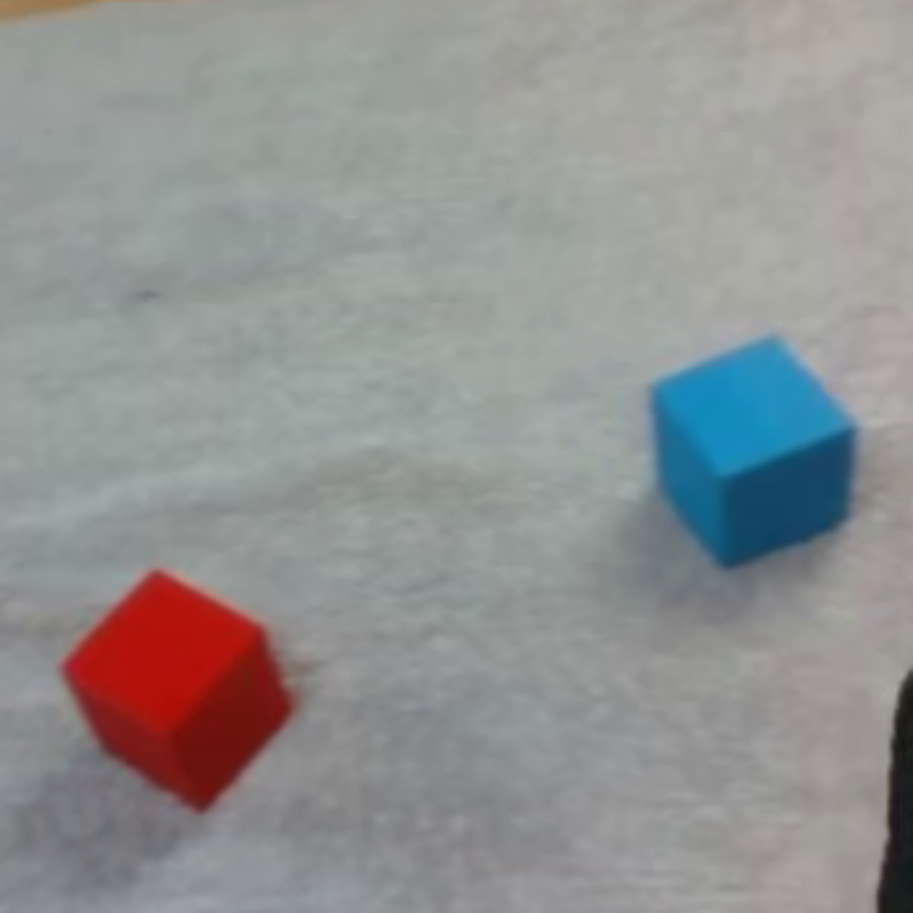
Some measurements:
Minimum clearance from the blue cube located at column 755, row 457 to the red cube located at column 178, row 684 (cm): 11.3 centimeters
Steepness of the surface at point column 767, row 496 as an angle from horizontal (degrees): 89 degrees
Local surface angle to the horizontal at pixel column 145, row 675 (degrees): 2 degrees
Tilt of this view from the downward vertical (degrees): 42 degrees
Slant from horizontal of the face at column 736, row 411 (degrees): 1 degree
